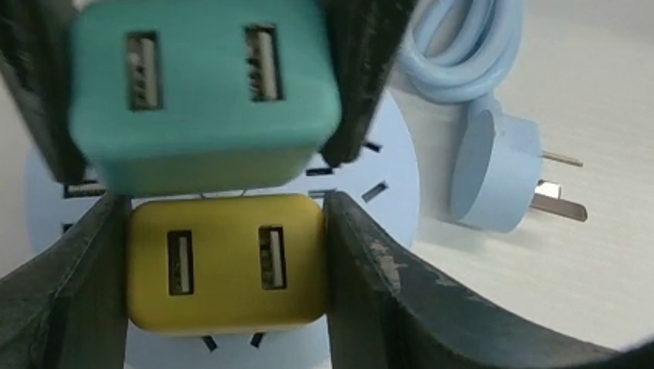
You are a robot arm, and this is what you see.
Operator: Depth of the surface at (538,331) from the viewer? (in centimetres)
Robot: 8.3 cm.
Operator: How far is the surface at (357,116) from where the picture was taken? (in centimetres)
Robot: 10.7 cm.
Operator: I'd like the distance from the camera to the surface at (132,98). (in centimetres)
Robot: 9.3 cm.
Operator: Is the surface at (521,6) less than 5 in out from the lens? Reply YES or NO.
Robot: NO.
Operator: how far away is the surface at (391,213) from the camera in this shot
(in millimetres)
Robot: 197 mm.
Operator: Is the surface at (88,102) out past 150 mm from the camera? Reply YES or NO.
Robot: NO.
